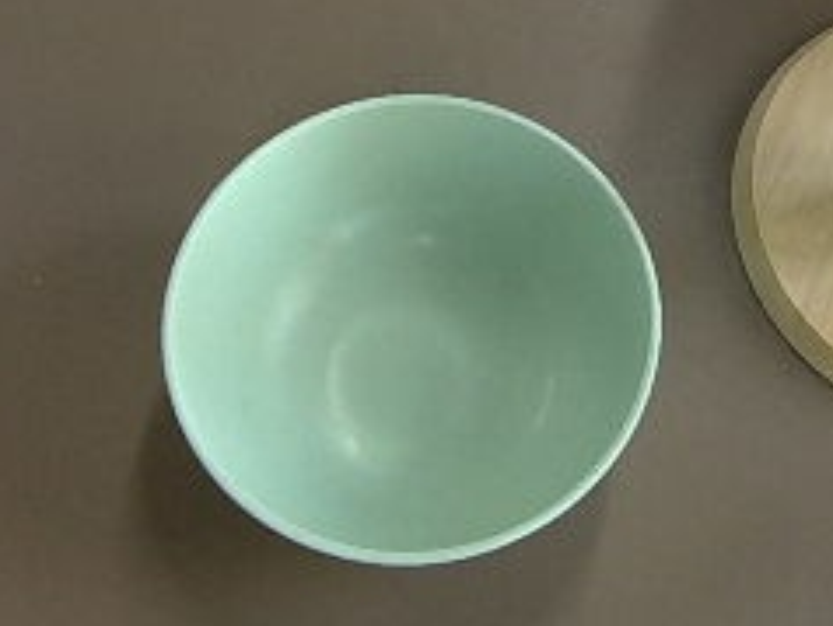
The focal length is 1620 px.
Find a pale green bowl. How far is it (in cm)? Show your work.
Location: (411, 326)
Opposite edges: (162, 328), (659, 328)
Apparent size = 659 - 162 = 497 px
True size: about 13.4 cm
Distance from the camera = focal length * true size / apparent size = 1620 * 13.4 / 497 = 43.7 cm
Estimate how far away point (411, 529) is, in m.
0.433
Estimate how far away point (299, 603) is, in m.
0.458
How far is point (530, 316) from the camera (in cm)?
48.0
